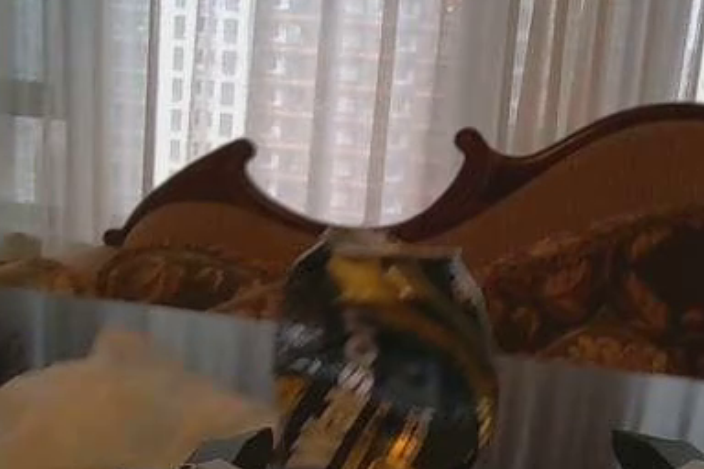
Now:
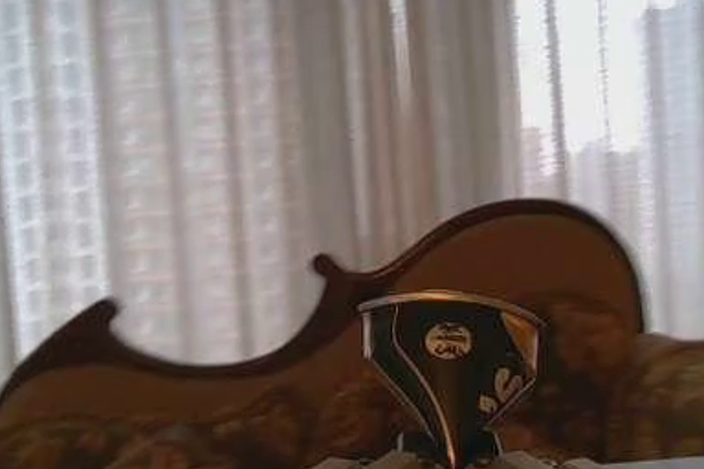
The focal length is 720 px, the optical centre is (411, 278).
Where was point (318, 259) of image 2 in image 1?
[461, 134]
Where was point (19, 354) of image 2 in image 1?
[154, 176]
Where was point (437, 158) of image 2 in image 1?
[608, 46]
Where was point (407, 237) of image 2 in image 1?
[559, 128]
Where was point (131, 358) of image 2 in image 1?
[256, 202]
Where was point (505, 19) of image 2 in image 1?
out of view
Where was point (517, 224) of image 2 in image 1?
[693, 128]
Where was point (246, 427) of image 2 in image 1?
hidden
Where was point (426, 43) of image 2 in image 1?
out of view
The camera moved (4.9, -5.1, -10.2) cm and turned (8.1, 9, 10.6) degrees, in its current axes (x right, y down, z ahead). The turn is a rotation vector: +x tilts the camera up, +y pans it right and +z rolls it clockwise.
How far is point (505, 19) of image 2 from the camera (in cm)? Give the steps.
Match in image 1: out of view, so can't triangulate
Depth by eye ≈ 240.9 cm
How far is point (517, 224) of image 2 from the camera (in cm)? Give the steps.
Match in image 1: (693, 128)
Lens distortion: small
With the camera's turn undone = (693, 128) rotated by (-8.1, -9, -10.6) degrees = (544, 200)
Parallax in x = 544 - 517 = 27 px
Pixels from centre = 544 - 411 = 133 px
Depth = (focal length · move right - pixels from centre · move ahead) / parallax = (720 · 4.9 - 133 · (-10.2)) / 27 = (3528 - (-1356.6)) / 27 = 4884.6 / 27 = 180.9 cm
